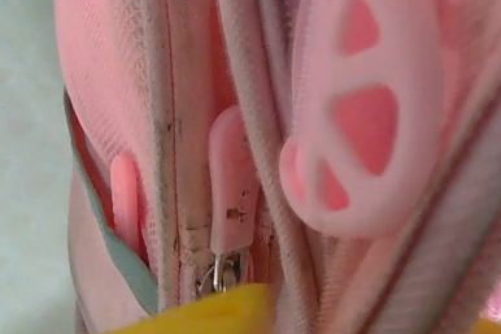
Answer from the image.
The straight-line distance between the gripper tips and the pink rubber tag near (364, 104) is 0.05 m.
